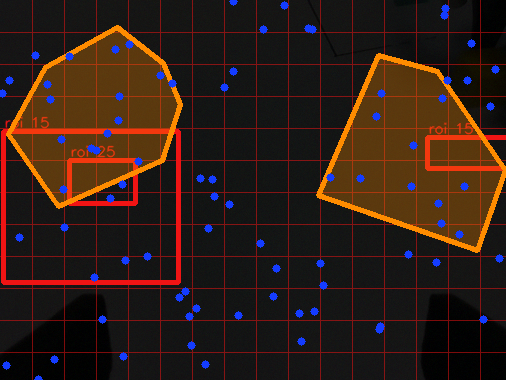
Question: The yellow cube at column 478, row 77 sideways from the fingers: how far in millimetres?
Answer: 212 mm right

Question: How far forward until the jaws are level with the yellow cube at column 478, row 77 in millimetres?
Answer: roughly 370 mm

